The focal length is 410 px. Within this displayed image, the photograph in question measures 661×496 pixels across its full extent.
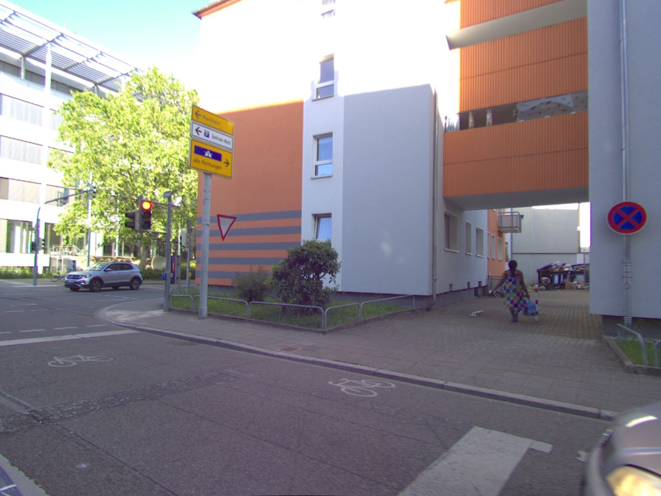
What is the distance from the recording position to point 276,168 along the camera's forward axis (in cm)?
1547

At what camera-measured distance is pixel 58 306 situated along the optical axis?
13864mm

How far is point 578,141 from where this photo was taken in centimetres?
1236

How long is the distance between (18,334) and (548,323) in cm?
1210

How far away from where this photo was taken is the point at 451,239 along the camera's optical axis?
16.3 m

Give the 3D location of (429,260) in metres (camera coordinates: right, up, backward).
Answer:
(2.93, -0.36, -12.62)

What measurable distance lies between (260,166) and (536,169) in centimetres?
942

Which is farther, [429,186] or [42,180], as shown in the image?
[42,180]

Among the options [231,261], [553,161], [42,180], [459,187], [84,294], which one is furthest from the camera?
[42,180]

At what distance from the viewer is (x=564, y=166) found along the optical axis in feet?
41.0

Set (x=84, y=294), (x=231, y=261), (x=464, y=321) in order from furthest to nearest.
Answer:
(x=84, y=294) → (x=231, y=261) → (x=464, y=321)

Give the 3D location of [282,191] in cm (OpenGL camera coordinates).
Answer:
(-179, 203, -1528)

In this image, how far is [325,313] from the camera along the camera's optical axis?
1016 centimetres

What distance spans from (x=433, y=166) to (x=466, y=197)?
2.03 metres

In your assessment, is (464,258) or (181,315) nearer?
(181,315)

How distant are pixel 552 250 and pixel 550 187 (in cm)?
2158

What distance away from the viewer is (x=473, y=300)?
1831 cm

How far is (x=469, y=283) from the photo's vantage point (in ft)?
59.8

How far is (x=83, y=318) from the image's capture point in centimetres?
1095

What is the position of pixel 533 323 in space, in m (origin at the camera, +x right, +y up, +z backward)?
(4.99, -1.80, -10.59)

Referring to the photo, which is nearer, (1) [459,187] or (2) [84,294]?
(1) [459,187]

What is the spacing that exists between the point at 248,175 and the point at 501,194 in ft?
29.9

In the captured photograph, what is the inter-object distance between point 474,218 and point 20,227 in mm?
40509
